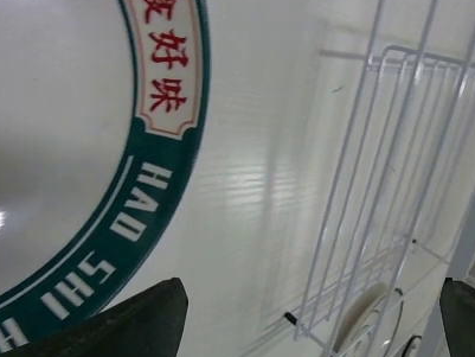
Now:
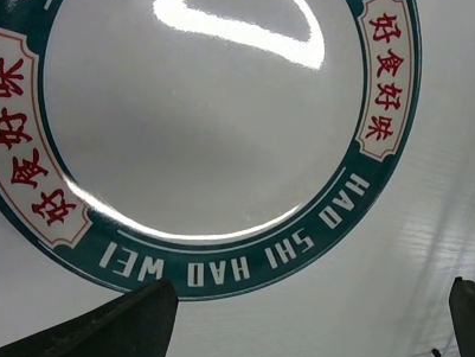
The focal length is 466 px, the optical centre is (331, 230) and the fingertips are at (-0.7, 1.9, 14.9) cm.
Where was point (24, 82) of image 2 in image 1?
out of view
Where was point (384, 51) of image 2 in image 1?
out of view
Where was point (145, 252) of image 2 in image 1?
out of view
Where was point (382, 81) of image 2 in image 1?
[154, 28]
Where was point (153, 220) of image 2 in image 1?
out of view
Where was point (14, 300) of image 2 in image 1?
out of view
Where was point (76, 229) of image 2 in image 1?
out of view
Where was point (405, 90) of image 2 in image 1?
[191, 38]
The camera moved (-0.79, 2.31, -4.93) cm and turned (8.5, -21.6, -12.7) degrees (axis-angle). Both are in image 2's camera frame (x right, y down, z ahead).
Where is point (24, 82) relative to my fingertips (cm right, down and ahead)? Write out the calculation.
Match in image 1: out of view, so can't triangulate
Depth by eye: about 14.8 cm
Right of the camera: about -9.9 cm
Down from the camera: about -4.8 cm
From the fingertips = (right, down, depth) - fingertips = (-9.9, -4.8, 14.8) - (-0.7, 1.9, 14.9) = (-9.2, -6.7, -0.1) cm
Between the fingers? no
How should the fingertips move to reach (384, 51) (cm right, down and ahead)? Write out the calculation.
Match in image 1: out of view, so can't triangulate
Depth by eye: about 21.0 cm
Right of the camera = (x - centre x) * depth / focal length = (384 - 331) * 21.0 / 466 = 2.4 cm
Down from the camera = (y - centre y) * depth / focal length = (51 - 230) * 21.0 / 466 = -8.1 cm
From the fingertips = (right, down, depth) - fingertips = (2.4, -8.1, 21.0) - (-0.7, 1.9, 14.9) = (3.1, -10.0, 6.1) cm
Between the fingers? no
